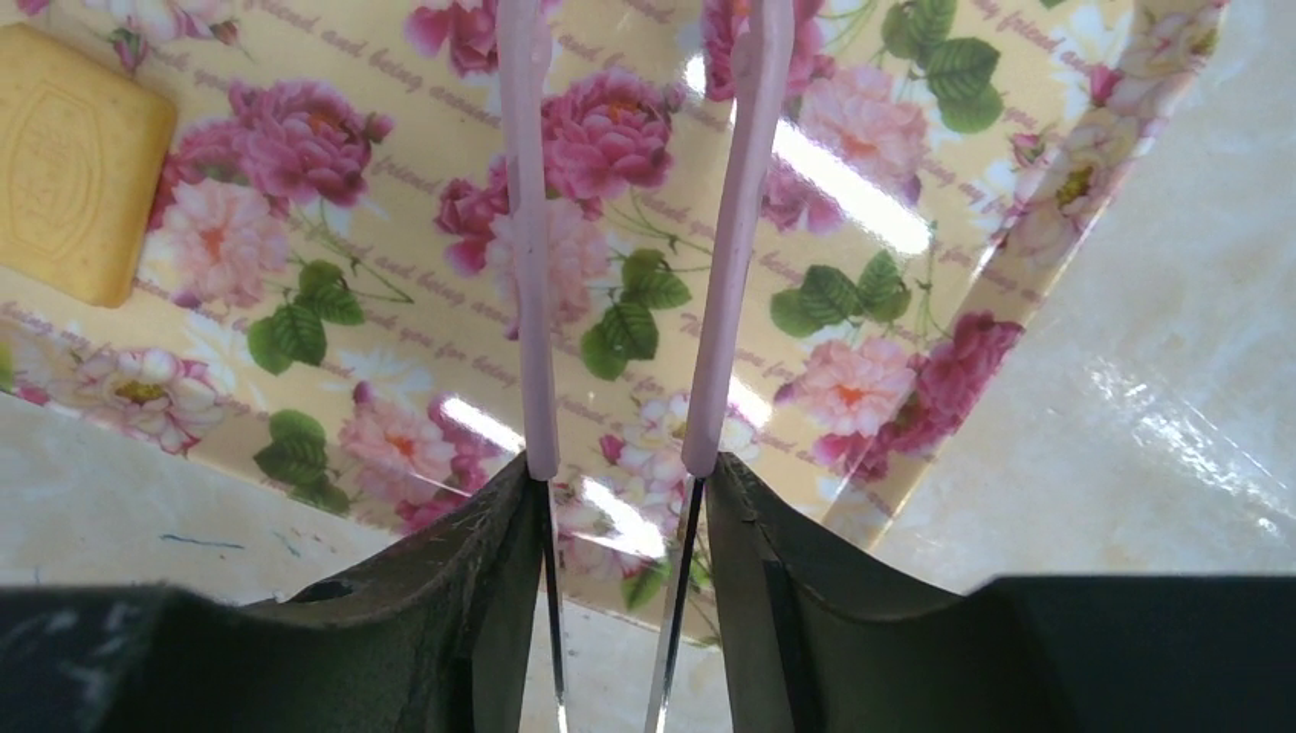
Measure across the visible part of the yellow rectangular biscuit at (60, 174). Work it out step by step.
Real size: about 5.5 cm
Edges: (33, 278), (92, 59)
Size in pixels = sqrt((92 - 33)^2 + (278 - 59)^2) = 227 px
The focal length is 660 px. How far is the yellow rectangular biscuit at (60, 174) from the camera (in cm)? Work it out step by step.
Distance from the camera = focal length * real size / size in pixels = 660 * 5.5 / 227 = 16.0 cm
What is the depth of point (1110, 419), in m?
0.192
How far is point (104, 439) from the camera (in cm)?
18.7
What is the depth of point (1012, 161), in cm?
16.3
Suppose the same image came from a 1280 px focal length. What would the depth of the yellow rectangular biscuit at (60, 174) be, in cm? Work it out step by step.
Distance from the camera = focal length * real size / size in pixels = 1280 * 5.5 / 227 = 31.0 cm
